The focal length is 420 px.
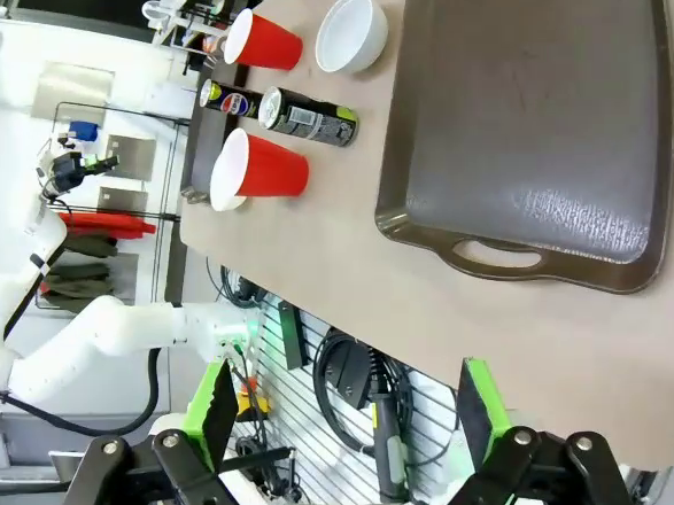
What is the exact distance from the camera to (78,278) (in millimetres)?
3722

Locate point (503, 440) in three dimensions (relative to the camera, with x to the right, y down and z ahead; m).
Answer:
(0.042, 0.047, 0.092)

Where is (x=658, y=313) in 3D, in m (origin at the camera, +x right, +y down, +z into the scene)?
(0.226, 0.043, 0.229)

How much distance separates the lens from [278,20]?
0.737 meters

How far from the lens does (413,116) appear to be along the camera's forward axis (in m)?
0.425

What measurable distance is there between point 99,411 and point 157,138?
122.91 inches

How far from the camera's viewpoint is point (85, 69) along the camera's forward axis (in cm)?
348.5

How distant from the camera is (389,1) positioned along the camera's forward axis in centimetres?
47.8

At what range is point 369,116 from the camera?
1.632 feet

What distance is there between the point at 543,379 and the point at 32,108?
4.690 meters

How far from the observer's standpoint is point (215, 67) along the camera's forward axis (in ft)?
3.356

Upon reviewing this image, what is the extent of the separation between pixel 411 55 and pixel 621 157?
0.253m

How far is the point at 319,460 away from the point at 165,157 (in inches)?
161.32

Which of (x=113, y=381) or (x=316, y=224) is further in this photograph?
(x=113, y=381)

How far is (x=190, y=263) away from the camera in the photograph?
4.032 m

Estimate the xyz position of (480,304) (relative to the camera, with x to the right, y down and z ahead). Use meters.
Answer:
(0.128, 0.047, 0.356)

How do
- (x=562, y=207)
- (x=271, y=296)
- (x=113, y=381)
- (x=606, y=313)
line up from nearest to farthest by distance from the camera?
1. (x=606, y=313)
2. (x=562, y=207)
3. (x=271, y=296)
4. (x=113, y=381)

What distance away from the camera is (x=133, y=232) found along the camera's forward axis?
159.22 inches

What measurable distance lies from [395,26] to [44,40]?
4.532 meters

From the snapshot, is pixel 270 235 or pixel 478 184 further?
pixel 270 235

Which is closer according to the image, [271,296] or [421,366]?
[421,366]

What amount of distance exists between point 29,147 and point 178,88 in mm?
1729

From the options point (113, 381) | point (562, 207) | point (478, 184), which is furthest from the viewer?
point (113, 381)
